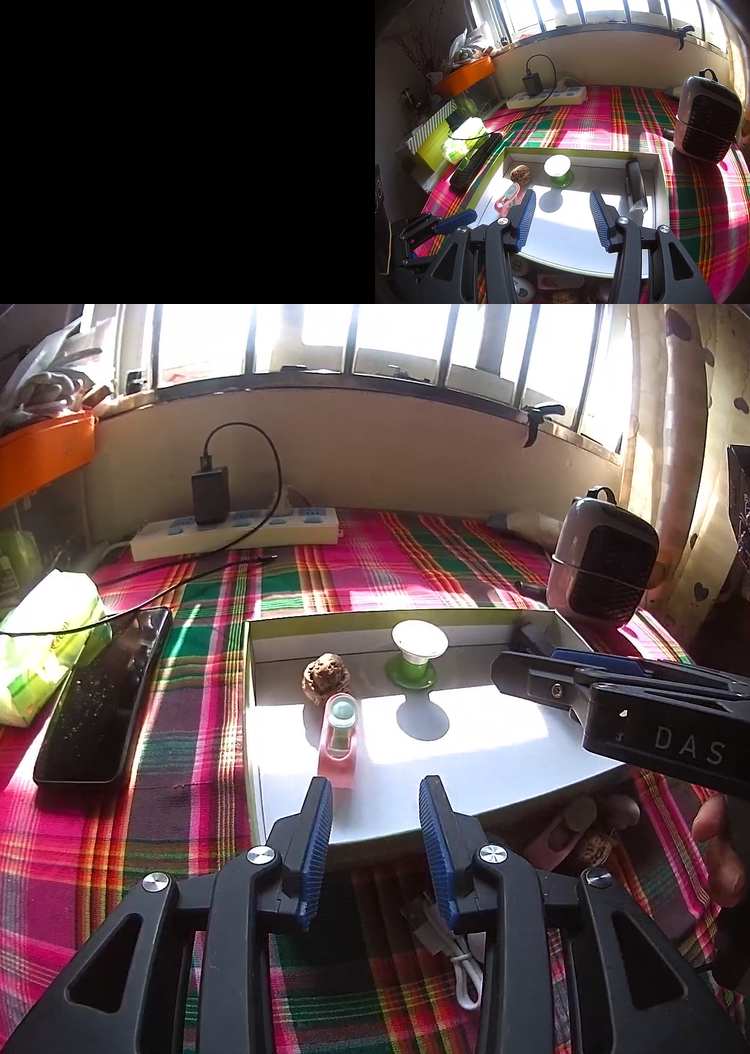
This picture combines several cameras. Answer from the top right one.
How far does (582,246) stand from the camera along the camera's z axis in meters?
0.137

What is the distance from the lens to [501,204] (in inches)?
6.82

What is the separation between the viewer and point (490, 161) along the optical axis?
27.7 centimetres

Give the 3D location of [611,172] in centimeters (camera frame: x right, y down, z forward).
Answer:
(7.1, 2.2, 19.4)

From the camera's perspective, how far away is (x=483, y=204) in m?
0.190

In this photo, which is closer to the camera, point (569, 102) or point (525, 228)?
point (525, 228)

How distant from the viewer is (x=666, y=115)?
0.261 m

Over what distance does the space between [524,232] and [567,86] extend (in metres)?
0.424

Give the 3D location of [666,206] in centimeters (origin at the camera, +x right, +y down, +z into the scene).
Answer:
(10.7, 5.1, 11.2)

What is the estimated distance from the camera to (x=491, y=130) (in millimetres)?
367

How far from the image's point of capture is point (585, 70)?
408mm

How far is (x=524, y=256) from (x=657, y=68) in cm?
54.3

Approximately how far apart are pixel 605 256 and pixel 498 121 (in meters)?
0.422

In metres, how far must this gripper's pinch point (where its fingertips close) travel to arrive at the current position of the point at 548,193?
0.070

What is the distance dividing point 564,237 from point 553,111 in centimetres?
29.4

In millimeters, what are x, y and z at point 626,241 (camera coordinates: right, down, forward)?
(33, 43, 58)

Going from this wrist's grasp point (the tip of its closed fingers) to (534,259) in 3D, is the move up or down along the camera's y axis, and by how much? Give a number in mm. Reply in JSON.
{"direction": "down", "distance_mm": 74}

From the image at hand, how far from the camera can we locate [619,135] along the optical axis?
0.807ft

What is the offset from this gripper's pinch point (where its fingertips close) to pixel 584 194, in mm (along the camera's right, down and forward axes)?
(29, 13, 53)

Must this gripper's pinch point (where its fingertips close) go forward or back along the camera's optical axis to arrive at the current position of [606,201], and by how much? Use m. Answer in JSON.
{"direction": "forward", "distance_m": 0.040}

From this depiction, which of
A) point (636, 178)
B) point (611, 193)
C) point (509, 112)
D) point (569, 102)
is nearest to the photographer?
point (636, 178)

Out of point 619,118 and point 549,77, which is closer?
point 619,118

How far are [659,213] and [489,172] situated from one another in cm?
24.0

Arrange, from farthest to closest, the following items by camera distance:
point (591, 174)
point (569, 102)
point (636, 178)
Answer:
point (569, 102) → point (591, 174) → point (636, 178)

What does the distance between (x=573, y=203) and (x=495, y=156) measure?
196 millimetres

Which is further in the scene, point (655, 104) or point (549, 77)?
point (549, 77)

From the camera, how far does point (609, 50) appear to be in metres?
0.331
